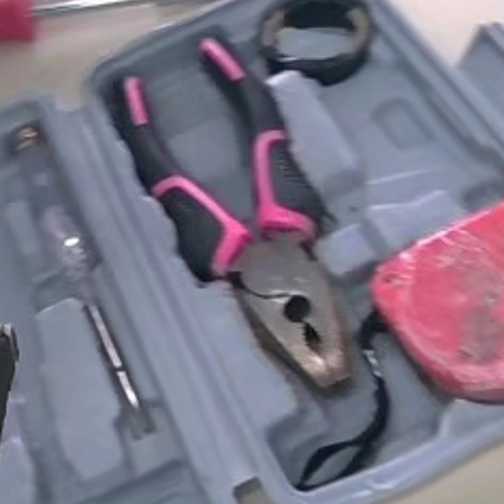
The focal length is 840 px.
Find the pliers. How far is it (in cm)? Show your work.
Location: (280, 282)
Edge pixels: (182, 253), (315, 190)
Apparent span = √((315 - 182)² + (253 - 190)²) = 147 px
Physical span ≈ 4.8 cm
Distance = focal length × physical span / apparent span = 840 × 4.8 / 147 = 27.4 cm
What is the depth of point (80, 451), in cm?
24.3
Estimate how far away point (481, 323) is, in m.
0.23
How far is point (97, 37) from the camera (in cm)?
37.9
